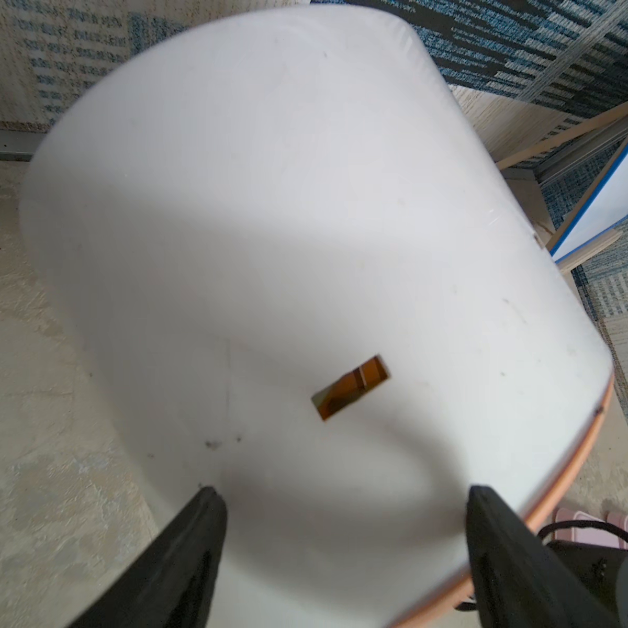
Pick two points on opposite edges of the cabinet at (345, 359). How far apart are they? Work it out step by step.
True size ≈ 17.2 cm
Endpoints: (185, 32), (463, 599)
Apparent size = √((463 - 185)² + (599 - 32)²) = 631 px
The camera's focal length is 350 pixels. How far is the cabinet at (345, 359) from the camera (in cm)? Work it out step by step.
Distance from the camera = focal length × true size / apparent size = 350 × 17.2 / 631 = 9.5 cm
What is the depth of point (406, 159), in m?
0.117
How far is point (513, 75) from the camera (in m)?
0.423
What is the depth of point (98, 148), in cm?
10.7
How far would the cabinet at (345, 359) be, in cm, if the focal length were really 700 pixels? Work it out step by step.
Distance from the camera = focal length × true size / apparent size = 700 × 17.2 / 631 = 19.1 cm
